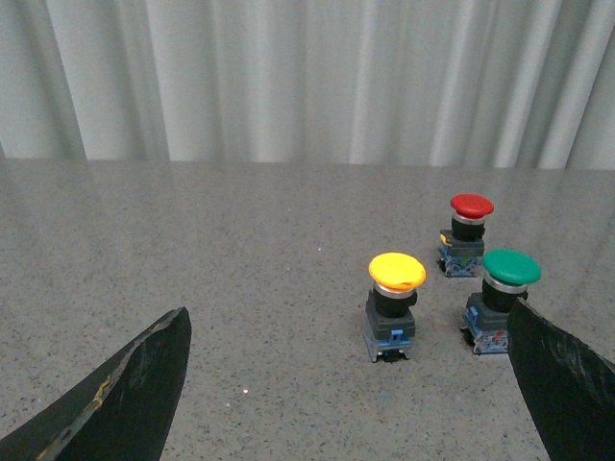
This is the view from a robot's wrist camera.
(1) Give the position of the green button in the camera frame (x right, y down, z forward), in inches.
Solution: (5.5, 0.9, 10.2)
